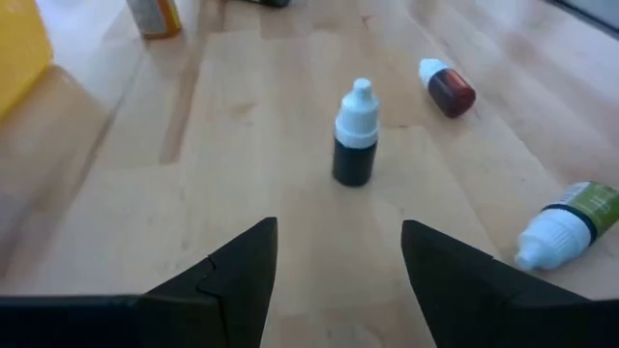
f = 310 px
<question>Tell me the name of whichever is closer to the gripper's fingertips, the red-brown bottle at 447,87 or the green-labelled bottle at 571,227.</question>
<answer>the green-labelled bottle</answer>
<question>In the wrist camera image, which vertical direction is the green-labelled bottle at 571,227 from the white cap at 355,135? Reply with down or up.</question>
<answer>down</answer>
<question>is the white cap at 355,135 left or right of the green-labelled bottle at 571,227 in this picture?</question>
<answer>left</answer>
